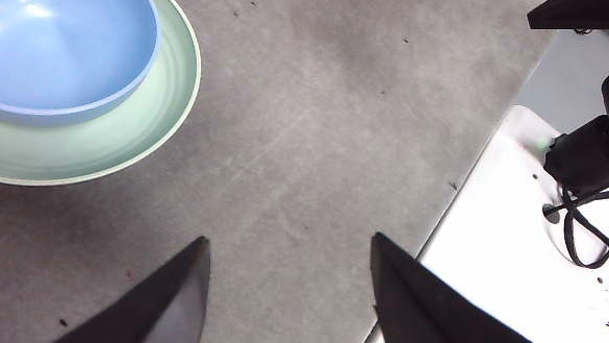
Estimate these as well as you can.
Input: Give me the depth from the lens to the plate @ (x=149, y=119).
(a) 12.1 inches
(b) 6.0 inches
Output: (a)
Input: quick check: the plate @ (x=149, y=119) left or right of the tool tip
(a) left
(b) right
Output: (a)
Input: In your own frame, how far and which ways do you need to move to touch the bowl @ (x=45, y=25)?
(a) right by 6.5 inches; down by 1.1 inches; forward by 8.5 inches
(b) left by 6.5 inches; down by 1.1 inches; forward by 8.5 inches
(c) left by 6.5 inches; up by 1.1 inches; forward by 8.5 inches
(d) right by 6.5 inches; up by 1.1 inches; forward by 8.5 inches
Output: (c)
